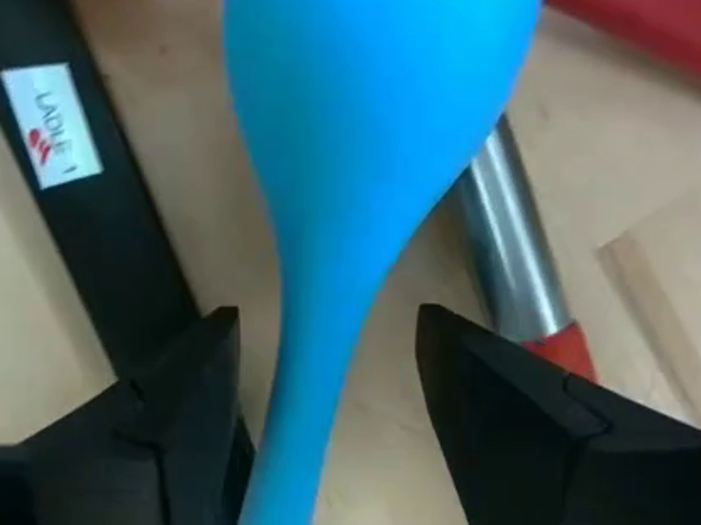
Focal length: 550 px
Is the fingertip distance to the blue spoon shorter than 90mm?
yes
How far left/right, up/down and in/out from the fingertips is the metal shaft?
32mm right; 17mm up; 2mm forward
